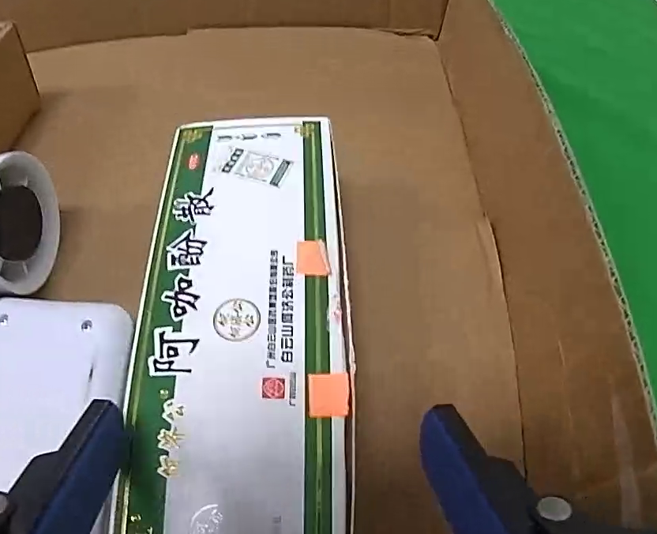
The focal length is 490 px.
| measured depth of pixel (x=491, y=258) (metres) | 0.197 |
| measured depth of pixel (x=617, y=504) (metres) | 0.092 |
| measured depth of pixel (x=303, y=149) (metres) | 0.176 |
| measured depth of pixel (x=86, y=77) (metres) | 0.275 |
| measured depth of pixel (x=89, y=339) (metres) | 0.144 |
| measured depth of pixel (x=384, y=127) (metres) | 0.244 |
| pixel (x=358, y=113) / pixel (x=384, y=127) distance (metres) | 0.017 |
